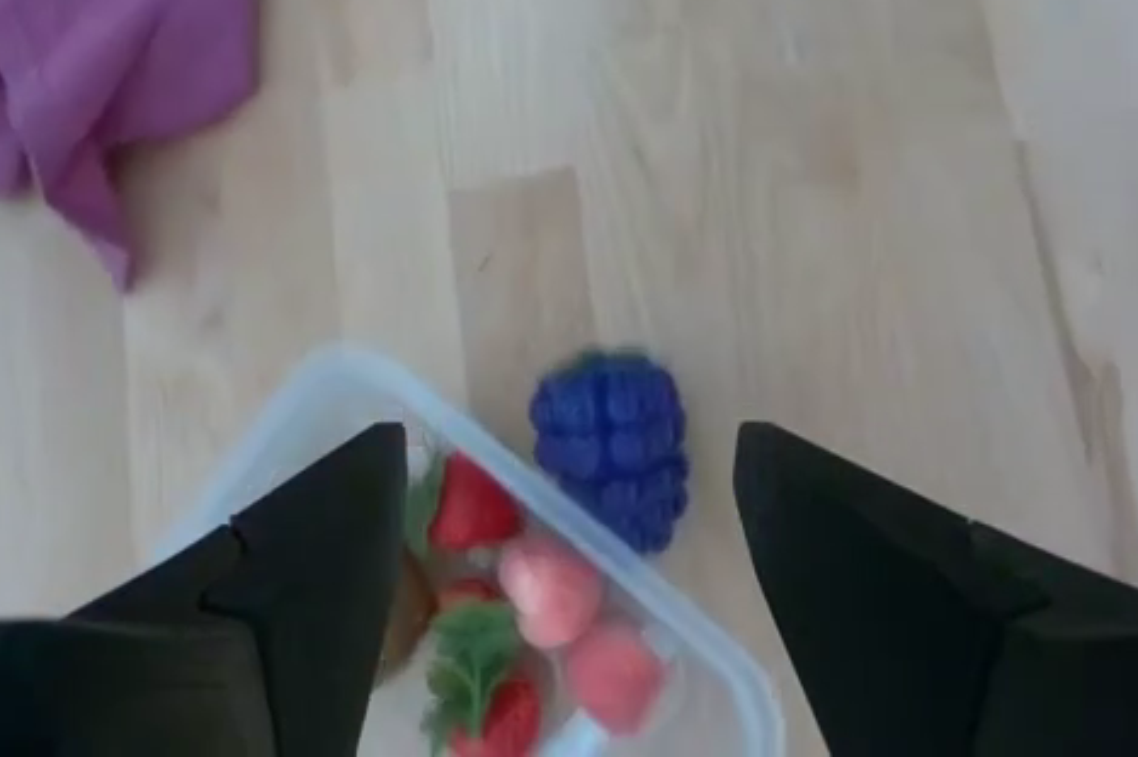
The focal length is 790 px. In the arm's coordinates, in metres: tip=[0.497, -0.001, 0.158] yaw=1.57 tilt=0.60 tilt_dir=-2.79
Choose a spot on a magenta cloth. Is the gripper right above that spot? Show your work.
Magenta cloth: pixel (64, 18)
Spot straight below the gripper: (641, 479)
Gap right in the picture ≈ -0.209 m
Gap up in the picture ≈ 0.175 m
Picture right, in the arm's axes = (cos(yaw), sin(yaw)) = (cos(1.57), sin(1.57)) = (0.001, 1.000)
Picture up, in the arm's axes = (-sin(yaw), cos(yaw)) = (-1.000, 0.001)
Move = gap right × picture right + gap up × picture up = -0.209 × (0.001, 1.000) + 0.175 × (-1.000, 0.001) = (-0.175, -0.209) m
Goal = tip + move = (0.497, -0.001) + (-0.175, -0.209) = (0.322, -0.210) m
Length of the move = √((-0.175)² + (-0.209)²) = 0.273 m
Lined up (within 0.02 m)? 0.273 ≥ 0.02, so no
